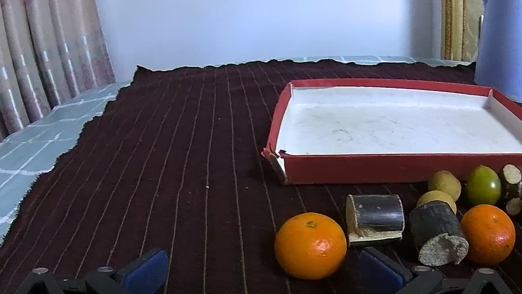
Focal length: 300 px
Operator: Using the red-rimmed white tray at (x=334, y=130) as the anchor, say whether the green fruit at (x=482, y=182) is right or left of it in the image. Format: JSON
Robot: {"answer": "right"}
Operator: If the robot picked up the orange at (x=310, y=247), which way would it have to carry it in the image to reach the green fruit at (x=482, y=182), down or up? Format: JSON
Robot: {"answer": "up"}
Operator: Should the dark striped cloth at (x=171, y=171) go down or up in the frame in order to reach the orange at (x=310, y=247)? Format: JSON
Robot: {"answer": "down"}
